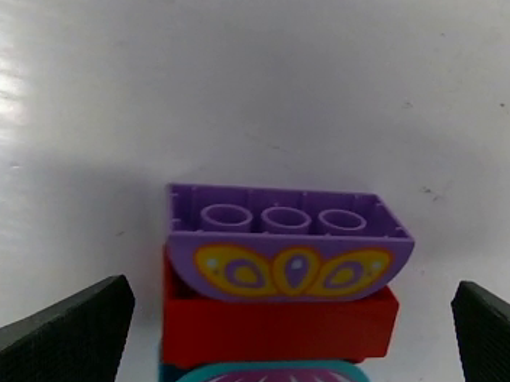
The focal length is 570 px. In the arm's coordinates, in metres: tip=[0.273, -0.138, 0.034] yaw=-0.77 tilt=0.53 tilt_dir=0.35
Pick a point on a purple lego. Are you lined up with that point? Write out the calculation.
Purple lego: at (245, 243)
Spot straight below the gripper: (289, 289)
Offset right in the picture: about -0.012 m
Offset up in the picture: about 0.020 m
Picture right, in the arm's axes = (cos(yaw), sin(yaw)) = (cos(-0.77), sin(-0.77)) = (0.718, -0.696)
Picture up, in the arm's axes = (-sin(yaw), cos(yaw)) = (0.696, 0.718)
Move = offset right * picture right + offset up * picture up = -0.012 * (0.718, -0.696) + 0.020 * (0.696, 0.718) = (0.005, 0.023) m
New position = tip + move = (0.273, -0.138) + (0.005, 0.023) = (0.278, -0.115) m
Distance to move = sqrt(0.005^2 + 0.023^2) = 0.024 m
Lined up (within 0.02 m)? 0.024 >= 0.02, so no
